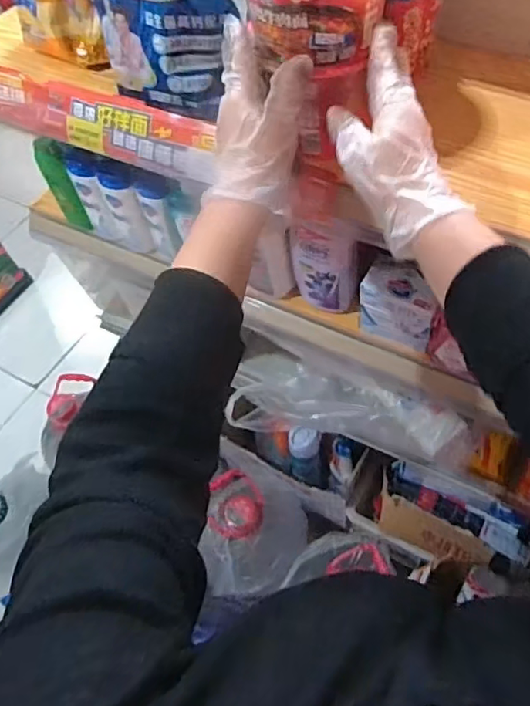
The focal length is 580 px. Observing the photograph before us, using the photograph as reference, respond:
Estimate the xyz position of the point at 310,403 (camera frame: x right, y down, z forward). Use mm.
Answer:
(74, 79, 920)

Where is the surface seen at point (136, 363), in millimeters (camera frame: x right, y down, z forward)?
(-97, 7, 455)

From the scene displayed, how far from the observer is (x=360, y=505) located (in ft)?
4.218

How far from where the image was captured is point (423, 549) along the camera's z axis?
3.796 feet

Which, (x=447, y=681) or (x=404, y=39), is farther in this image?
(x=404, y=39)

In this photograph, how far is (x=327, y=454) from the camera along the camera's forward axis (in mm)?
1296

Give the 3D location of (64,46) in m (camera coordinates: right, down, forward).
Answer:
(-0.252, -0.387, 0.720)

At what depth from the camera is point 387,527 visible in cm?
118.7

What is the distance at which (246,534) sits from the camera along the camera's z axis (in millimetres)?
1185

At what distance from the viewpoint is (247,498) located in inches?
47.92

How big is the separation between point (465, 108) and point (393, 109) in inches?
9.14

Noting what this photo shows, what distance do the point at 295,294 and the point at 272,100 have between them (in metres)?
0.384

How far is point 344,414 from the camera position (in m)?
0.895

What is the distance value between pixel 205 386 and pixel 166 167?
0.991 ft

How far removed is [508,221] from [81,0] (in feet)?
1.808

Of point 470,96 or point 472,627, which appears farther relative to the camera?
point 470,96

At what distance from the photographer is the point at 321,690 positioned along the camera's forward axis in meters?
0.318

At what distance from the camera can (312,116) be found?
0.544m

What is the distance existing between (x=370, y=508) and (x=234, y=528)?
30.8 centimetres

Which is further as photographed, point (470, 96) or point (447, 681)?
point (470, 96)

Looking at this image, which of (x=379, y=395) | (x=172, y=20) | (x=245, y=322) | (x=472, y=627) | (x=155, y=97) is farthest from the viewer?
(x=245, y=322)

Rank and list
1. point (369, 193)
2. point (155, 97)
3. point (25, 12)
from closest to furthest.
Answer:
point (369, 193)
point (155, 97)
point (25, 12)

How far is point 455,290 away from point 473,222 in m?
0.052
